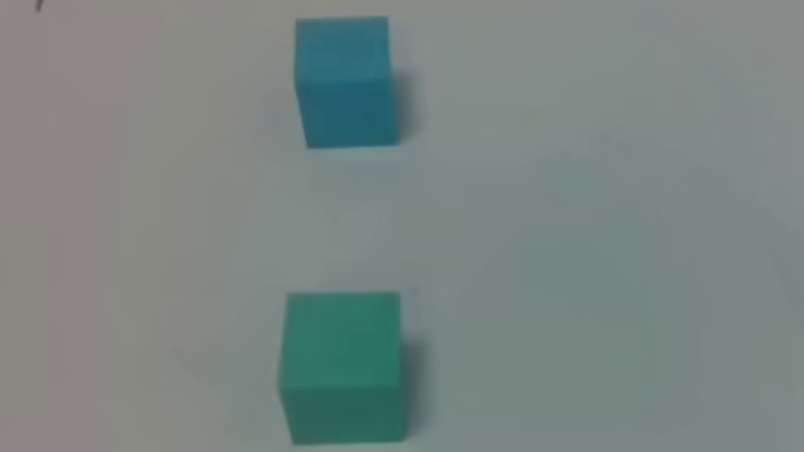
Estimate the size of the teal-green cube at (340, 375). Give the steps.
Actual size ≈ 5.4 cm
Endpoints: (339, 292), (342, 441)
Size in the image = sqrt((342 - 339)^2 + (441 - 292)^2) = 149 px
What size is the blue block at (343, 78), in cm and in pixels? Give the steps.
Actual size ≈ 5.4 cm
Endpoints: (338, 19), (350, 145)
Size in the image = sqrt((350 - 338)^2 + (145 - 19)^2) = 127 px
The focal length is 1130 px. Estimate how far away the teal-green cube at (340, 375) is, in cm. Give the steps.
Depth = focal length * actual size / size in the image = 1130 * 5.4 / 149 = 41.0 cm
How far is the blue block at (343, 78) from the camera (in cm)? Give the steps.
Depth = focal length * actual size / size in the image = 1130 * 5.4 / 127 = 48.0 cm
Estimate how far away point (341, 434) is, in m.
0.408
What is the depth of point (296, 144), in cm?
51.1
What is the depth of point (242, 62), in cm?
54.5
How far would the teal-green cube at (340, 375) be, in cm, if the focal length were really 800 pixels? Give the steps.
Depth = focal length * actual size / size in the image = 800 * 5.4 / 149 = 29.0 cm
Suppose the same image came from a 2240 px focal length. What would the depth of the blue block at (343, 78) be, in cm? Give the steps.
Depth = focal length * actual size / size in the image = 2240 * 5.4 / 127 = 95.2 cm
